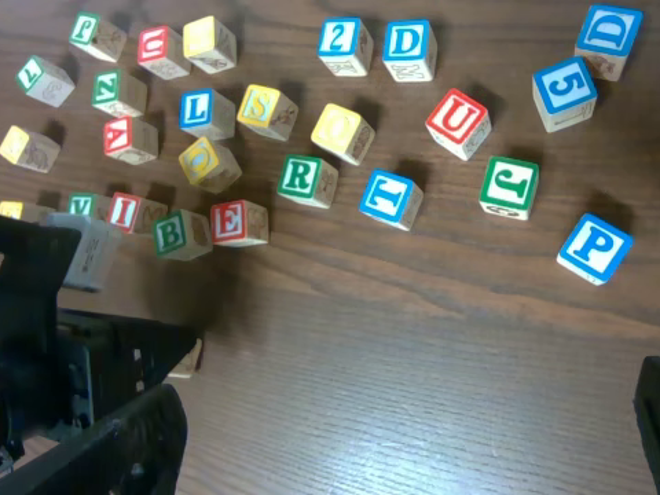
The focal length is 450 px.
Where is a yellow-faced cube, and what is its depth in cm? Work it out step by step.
Location: (341, 136)
Edges: (319, 121), (369, 146)
Size in the image = √((369 − 319)² + (146 − 121)²) = 56 px
Actual size ≈ 3.9 cm
Depth = focal length × actual size ÷ size in the image = 450 × 3.9 ÷ 56 = 31.3 cm
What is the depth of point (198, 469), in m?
0.34
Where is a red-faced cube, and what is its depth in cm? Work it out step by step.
Location: (458, 123)
Edges: (438, 107), (483, 141)
Size in the image = √((483 − 438)² + (141 − 107)²) = 56 px
Actual size ≈ 3.7 cm
Depth = focal length × actual size ÷ size in the image = 450 × 3.7 ÷ 56 = 29.7 cm
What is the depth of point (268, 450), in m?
0.33
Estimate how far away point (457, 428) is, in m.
0.29
